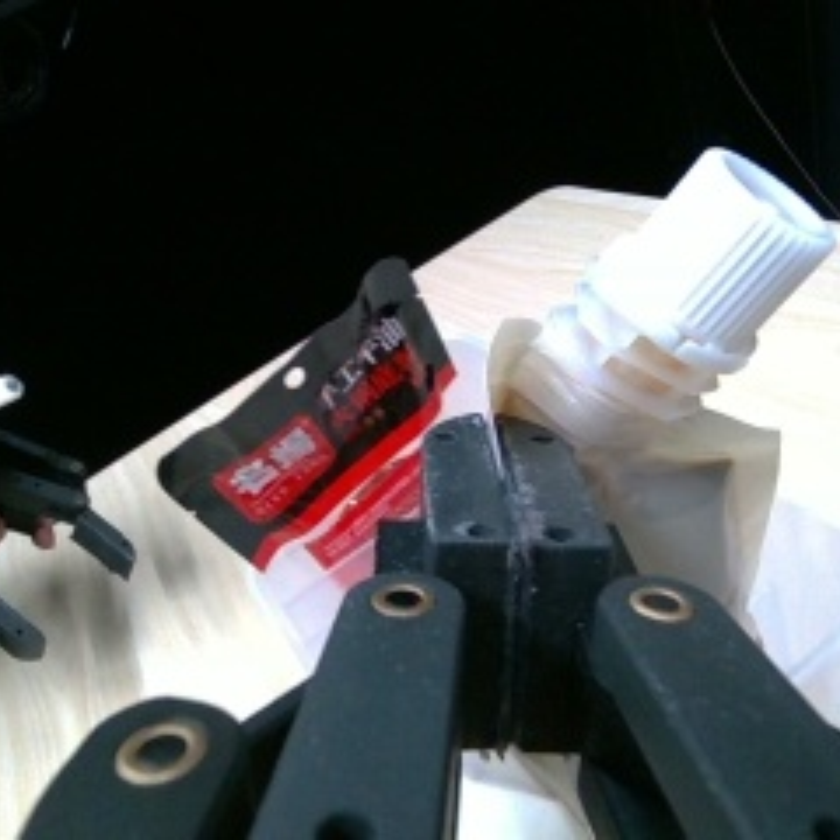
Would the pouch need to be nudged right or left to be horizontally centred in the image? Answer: Left.
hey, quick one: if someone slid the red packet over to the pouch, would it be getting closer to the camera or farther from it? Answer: Closer.
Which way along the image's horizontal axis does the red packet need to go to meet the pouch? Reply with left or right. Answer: Right.
